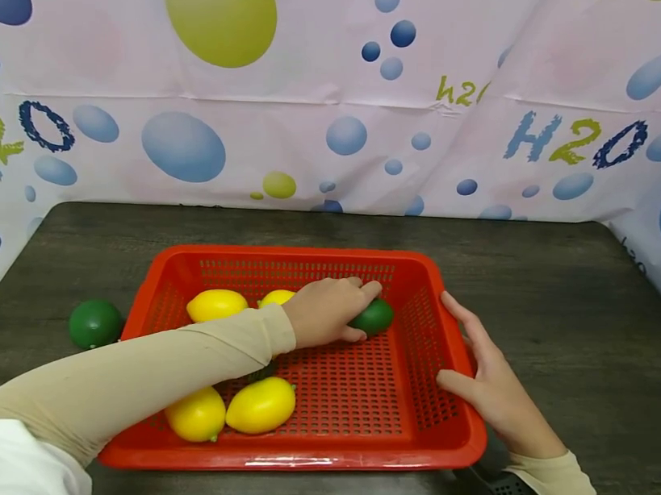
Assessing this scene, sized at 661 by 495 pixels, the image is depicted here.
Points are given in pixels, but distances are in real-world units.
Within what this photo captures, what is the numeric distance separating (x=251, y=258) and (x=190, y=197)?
0.230 meters

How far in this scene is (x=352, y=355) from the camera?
0.493 meters

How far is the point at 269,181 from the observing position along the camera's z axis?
618 mm

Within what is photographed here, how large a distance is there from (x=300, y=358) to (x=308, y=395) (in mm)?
54

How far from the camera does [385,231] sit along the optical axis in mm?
681

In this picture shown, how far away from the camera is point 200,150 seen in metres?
0.571

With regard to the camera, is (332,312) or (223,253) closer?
(332,312)

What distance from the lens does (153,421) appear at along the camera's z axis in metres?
0.383

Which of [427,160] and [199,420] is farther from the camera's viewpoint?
[427,160]

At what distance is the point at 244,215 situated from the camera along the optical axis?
66.1 cm

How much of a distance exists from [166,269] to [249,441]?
232 mm

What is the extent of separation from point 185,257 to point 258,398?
0.676ft

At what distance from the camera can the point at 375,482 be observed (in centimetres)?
39.6

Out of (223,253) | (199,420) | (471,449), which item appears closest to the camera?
(471,449)

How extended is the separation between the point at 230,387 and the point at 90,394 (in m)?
0.201

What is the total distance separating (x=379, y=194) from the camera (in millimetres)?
650

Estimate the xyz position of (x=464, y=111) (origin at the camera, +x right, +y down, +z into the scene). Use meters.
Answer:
(0.176, -0.199, 0.515)

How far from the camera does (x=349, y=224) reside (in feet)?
2.243

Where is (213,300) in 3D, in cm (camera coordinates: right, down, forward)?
(-15.1, 7.5, 48.1)

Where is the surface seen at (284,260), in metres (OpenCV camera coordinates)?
(-0.062, 0.019, 0.504)

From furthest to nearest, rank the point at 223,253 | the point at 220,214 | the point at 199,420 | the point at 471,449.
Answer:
the point at 220,214 > the point at 223,253 > the point at 199,420 > the point at 471,449

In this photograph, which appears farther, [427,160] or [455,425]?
[427,160]

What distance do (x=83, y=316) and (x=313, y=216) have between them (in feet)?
1.282
